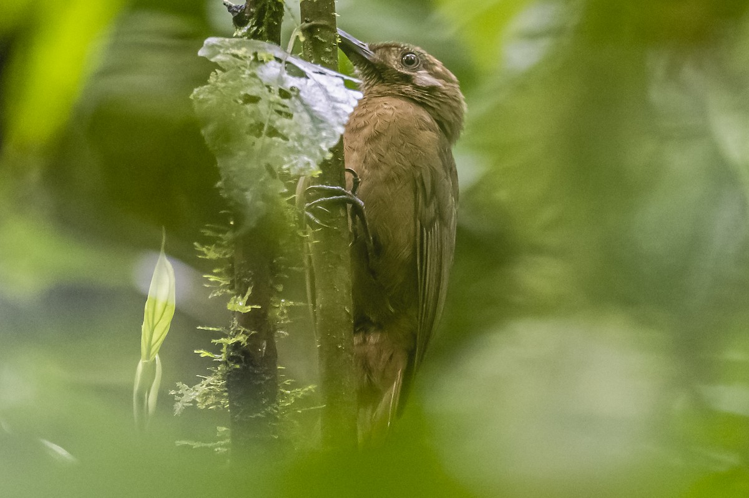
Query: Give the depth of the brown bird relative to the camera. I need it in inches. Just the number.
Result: 17.2
